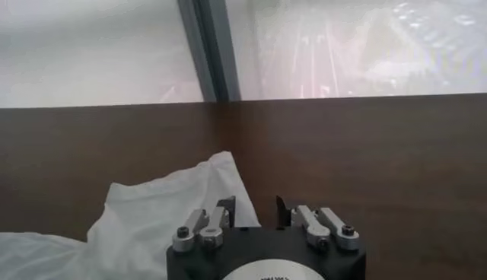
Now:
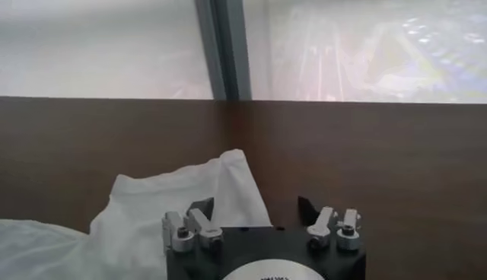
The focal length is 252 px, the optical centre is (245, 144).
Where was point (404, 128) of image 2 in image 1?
[391, 120]
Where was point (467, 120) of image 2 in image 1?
[454, 109]
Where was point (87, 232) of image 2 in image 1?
[85, 240]
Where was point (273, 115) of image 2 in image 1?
[262, 112]
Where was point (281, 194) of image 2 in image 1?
[269, 195]
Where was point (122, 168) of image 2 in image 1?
[113, 175]
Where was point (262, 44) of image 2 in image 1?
[252, 37]
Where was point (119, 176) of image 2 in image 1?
[112, 184]
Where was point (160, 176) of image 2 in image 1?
[152, 181]
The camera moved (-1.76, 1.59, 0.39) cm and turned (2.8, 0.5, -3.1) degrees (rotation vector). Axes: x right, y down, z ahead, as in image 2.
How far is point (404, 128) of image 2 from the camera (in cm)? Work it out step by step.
Same point in image 1: (391, 120)
Lens distortion: small
Without the rotation = (391, 120) rotated by (-2.8, -0.5, 3.1) degrees = (388, 140)
Parallax in x = 388 - 404 = -16 px
Pixels from centre = 388 - 245 = 143 px
Depth = (focal length · move right - pixels from centre · move ahead) / parallax = (252 · (-1.76) - 143 · 0.39) / (-16) = (-443.52 - 55.77) / (-16) = -499.29 / (-16) = 31.2 cm
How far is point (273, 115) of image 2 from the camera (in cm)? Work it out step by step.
Same point in image 1: (262, 112)
Lens distortion: small
Without the rotation = (262, 112) rotated by (-2.8, -0.5, 3.1) degrees = (261, 125)
Parallax in x = 261 - 273 = -12 px
Pixels from centre = 261 - 245 = 16 px
Depth = (focal length · move right - pixels from centre · move ahead) / parallax = (252 · (-1.76) - 16 · 0.39) / (-12) = (-443.52 - 6.24) / (-12) = -449.76 / (-12) = 37.5 cm
